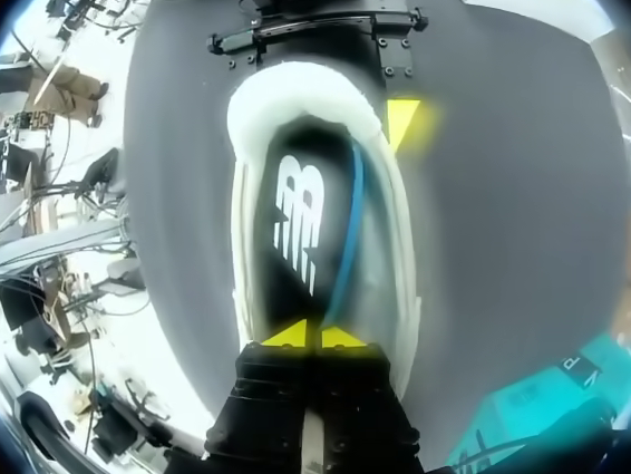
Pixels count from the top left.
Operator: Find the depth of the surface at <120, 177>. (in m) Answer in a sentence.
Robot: The distance between the lens and the surface at <120, 177> is 0.738 meters.
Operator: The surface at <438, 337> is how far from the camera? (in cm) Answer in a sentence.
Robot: Relative to the camera, the surface at <438, 337> sits at a depth of 17.6 centimeters.
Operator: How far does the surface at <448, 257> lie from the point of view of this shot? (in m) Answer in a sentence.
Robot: The surface at <448, 257> appears at a camera distance of 0.162 meters.
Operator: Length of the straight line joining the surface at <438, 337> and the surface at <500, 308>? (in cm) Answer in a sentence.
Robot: The distance from the surface at <438, 337> to the surface at <500, 308> is 6.6 centimeters.
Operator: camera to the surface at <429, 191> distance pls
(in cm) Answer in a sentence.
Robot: Relative to the camera, the surface at <429, 191> sits at a depth of 15.5 centimeters.
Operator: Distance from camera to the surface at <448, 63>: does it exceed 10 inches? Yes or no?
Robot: no
